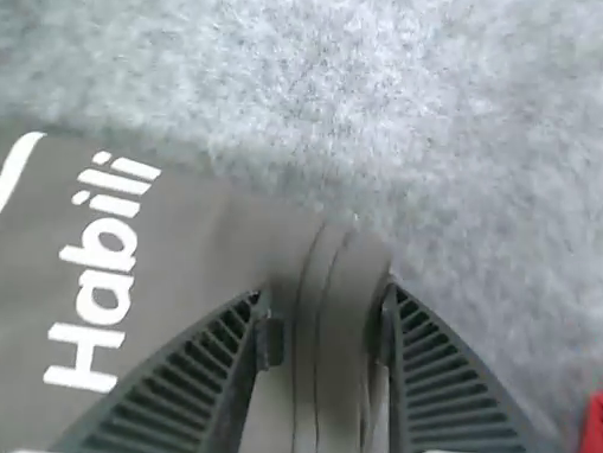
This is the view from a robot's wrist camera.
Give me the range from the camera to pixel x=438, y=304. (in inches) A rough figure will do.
7 in
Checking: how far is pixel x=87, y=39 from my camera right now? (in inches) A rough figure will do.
7 in
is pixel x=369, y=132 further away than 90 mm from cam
yes
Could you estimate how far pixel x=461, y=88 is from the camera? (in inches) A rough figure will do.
7 in
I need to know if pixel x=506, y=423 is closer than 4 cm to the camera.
no
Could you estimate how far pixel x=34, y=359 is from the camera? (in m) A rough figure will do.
0.14 m
